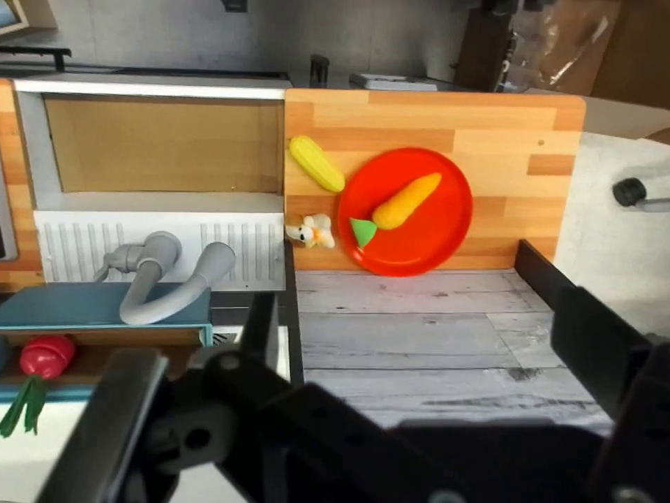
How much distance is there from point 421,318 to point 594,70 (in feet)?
2.975

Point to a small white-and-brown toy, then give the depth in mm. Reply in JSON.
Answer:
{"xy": [313, 230], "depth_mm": 679}

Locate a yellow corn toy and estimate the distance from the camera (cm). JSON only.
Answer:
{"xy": [316, 163], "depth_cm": 64.5}

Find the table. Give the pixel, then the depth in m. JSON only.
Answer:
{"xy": [506, 154], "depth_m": 0.690}

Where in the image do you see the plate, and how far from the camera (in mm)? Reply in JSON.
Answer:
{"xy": [433, 240], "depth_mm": 719}

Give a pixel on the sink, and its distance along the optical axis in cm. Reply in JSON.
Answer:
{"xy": [165, 202], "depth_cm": 71.7}

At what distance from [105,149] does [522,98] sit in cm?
56.9

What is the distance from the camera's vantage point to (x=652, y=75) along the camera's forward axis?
1.054 metres

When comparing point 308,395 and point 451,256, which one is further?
point 451,256

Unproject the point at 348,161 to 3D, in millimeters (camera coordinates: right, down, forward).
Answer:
(18, -120, 677)

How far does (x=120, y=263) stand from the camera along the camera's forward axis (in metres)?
0.673

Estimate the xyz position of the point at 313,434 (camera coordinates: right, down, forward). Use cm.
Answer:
(-0.4, 3.0, 8.5)

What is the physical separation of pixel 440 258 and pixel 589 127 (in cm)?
52.5

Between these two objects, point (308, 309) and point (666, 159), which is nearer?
point (308, 309)

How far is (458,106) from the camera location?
26.08 inches

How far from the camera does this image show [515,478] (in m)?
0.083

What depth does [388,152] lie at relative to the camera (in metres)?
0.673

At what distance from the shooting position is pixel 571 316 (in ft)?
0.498

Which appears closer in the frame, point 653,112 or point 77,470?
point 77,470

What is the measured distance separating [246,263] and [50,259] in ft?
0.850

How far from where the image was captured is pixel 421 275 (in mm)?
729

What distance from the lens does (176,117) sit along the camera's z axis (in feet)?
2.344

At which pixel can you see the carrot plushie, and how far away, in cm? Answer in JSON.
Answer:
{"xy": [407, 200], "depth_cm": 68.5}
